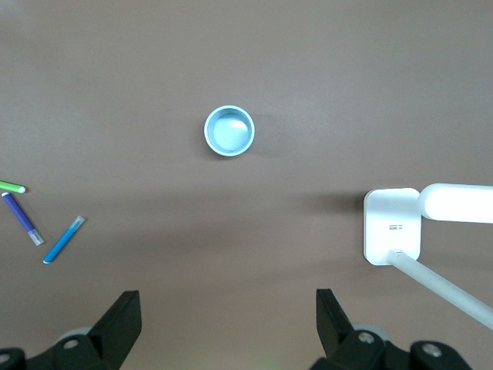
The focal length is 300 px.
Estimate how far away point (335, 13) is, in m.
0.598
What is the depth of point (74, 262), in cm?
66.7
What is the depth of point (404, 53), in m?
0.607
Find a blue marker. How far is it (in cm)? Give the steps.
Position in the image: (8, 196)
Endpoints: (4, 192), (40, 243)
Span in pixels = √((40 - 4)² + (243 - 192)²) = 62 px
Physical span ≈ 13.1 cm
Distance from the camera = focal length × physical span / span in pixels = 300 × 13.1 / 62 = 63.4 cm
